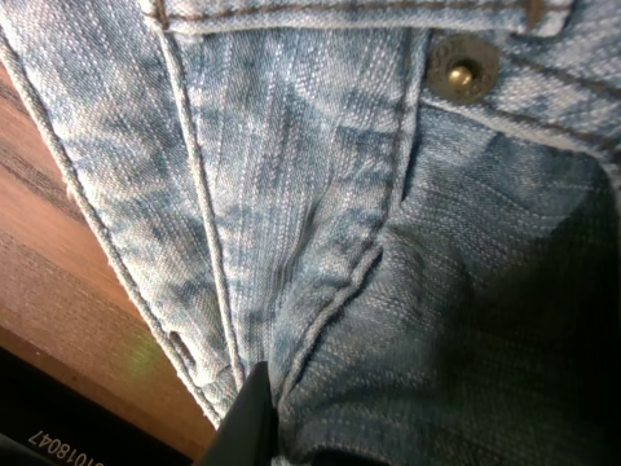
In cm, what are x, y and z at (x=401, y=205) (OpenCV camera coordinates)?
(1.8, -0.5, 8.4)

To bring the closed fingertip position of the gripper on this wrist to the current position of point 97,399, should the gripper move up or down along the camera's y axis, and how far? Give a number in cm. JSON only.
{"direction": "down", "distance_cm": 4.1}

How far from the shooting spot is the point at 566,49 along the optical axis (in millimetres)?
63

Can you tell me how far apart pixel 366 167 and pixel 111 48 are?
0.054 m

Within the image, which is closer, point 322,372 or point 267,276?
point 322,372

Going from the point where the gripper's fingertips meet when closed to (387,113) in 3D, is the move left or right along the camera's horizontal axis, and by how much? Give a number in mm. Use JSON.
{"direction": "right", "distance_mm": 18}

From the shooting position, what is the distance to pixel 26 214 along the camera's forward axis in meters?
0.117

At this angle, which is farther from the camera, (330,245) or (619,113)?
(330,245)

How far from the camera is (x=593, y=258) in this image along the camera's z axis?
0.080 metres

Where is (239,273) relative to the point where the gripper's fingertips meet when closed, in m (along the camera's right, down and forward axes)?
(-0.014, -0.024, 0.011)

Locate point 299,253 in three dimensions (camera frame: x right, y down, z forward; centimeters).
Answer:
(-0.3, 0.5, 9.6)

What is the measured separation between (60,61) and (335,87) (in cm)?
5.6

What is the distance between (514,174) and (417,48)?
0.094 ft

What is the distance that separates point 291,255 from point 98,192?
0.164ft

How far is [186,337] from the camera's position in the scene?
0.420ft

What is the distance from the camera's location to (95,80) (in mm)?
84

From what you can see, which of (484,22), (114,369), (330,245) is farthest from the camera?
(114,369)

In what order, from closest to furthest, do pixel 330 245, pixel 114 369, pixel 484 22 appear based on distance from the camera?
pixel 484 22
pixel 330 245
pixel 114 369

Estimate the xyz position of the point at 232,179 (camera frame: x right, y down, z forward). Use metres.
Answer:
(-0.017, -0.012, 0.092)

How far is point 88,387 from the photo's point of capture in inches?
7.03

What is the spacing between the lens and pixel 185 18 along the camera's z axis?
0.073 meters

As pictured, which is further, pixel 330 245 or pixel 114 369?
pixel 114 369

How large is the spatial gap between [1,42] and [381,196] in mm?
83

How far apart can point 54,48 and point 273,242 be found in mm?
60

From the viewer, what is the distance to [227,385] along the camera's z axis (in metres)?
0.134

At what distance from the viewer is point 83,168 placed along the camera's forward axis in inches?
3.86

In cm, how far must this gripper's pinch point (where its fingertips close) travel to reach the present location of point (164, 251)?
4.8
